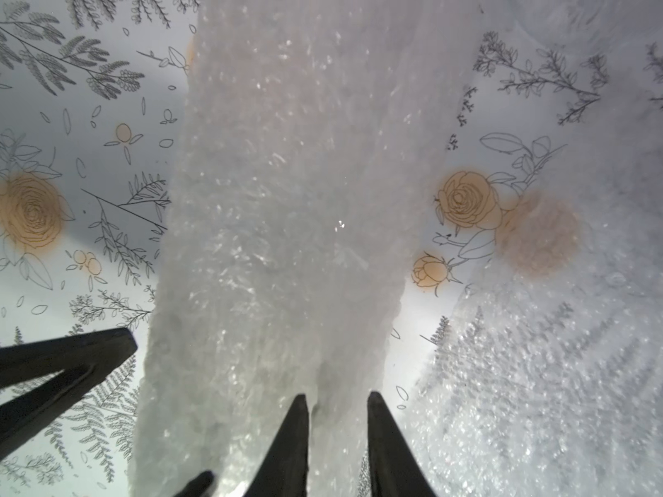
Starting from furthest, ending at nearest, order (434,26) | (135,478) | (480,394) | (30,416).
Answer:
(135,478) → (480,394) → (434,26) → (30,416)

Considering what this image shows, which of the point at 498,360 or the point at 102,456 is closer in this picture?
the point at 498,360

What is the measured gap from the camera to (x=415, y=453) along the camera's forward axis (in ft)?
0.54

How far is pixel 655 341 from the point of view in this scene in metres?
0.14

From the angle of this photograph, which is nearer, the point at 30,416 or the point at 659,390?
the point at 30,416

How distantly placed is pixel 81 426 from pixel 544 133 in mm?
322

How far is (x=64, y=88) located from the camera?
0.16 m

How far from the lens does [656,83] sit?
0.13 m

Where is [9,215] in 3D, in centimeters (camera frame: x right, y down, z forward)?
(-19.8, -1.9, 17.3)

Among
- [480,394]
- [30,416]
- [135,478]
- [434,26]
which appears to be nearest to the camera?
[30,416]

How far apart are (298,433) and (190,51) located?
0.17 m

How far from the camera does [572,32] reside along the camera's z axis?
130mm

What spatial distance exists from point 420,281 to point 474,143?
0.07 metres

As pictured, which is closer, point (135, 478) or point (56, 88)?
point (56, 88)

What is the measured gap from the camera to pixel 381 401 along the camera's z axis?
3.52 inches

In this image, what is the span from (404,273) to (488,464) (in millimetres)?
117

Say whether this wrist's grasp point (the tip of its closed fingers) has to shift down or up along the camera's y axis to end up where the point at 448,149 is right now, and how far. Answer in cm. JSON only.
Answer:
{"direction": "up", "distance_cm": 9.8}

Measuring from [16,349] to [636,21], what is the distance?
0.890 feet

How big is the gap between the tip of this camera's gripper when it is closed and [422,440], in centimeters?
10.1

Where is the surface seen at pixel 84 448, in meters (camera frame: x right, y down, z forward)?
(-0.168, 0.126, 0.189)

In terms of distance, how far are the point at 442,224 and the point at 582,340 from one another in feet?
0.31

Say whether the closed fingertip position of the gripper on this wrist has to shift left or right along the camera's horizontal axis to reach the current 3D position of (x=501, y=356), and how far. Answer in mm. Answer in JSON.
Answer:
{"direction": "right", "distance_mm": 92}

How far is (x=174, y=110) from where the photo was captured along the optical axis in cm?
15.4

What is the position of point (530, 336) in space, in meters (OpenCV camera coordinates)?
(0.107, 0.044, 0.149)

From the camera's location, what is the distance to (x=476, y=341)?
0.15m

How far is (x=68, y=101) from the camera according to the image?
16.0cm

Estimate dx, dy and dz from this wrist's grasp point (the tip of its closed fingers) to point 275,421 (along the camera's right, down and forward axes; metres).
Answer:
(-0.033, 0.038, 0.060)
